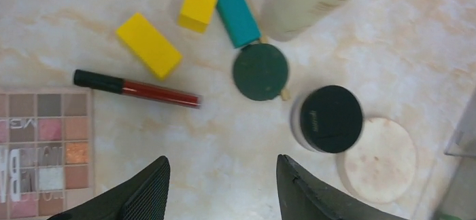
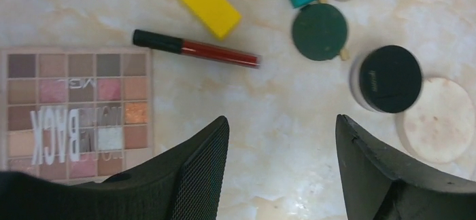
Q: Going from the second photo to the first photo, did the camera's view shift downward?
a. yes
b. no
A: b
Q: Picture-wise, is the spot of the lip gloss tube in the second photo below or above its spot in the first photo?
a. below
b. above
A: b
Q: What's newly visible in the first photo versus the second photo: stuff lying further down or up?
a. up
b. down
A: a
